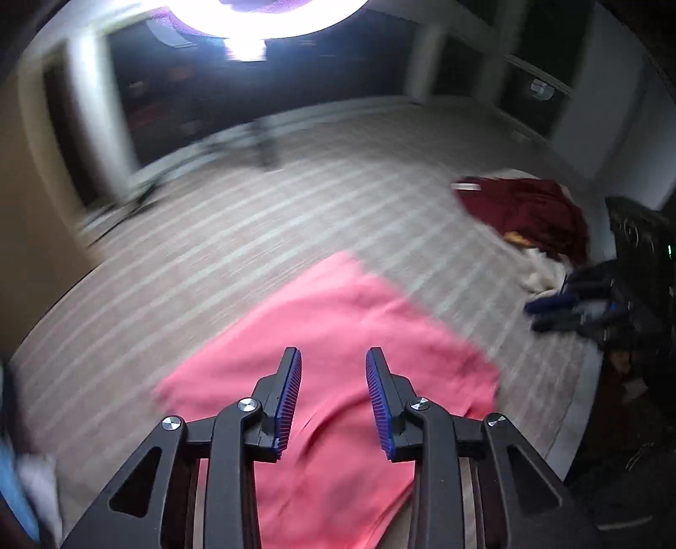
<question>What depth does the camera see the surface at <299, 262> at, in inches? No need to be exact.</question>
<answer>Roughly 10in from the viewpoint.</answer>
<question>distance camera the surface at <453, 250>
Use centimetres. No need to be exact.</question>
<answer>It's about 28cm away.</answer>
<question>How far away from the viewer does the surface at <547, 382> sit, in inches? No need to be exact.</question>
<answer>I'd estimate 8in.</answer>
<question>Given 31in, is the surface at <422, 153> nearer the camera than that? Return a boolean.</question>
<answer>true</answer>
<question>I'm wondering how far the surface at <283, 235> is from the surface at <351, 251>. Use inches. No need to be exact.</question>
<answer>They're about 3in apart.</answer>
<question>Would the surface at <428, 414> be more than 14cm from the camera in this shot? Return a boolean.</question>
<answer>false</answer>
